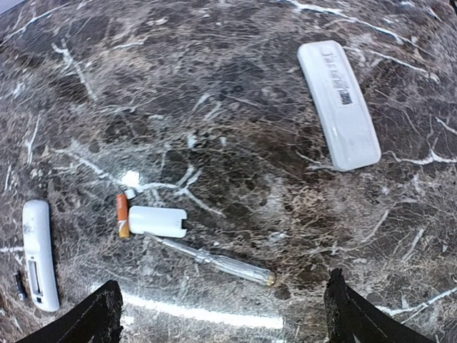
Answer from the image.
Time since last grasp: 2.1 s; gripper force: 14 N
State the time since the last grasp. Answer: 2.1 s
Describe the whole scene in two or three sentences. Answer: Several small objects lie spread out on a dark brown marbled surface with pale veins. There is a white rounded rectangular item at the upper right, a narrower white item at the left, and near the middle a short white piece beside an orange one, with a slim translucent item just below them. Dark gripper parts show along the bottom edge, and bright light reflects off the surface.
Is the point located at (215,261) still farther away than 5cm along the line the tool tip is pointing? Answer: yes
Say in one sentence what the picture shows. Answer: The picture shows a few small white, orange and translucent items on a polished brown marbled surface, with dark gripper parts at the bottom edge.
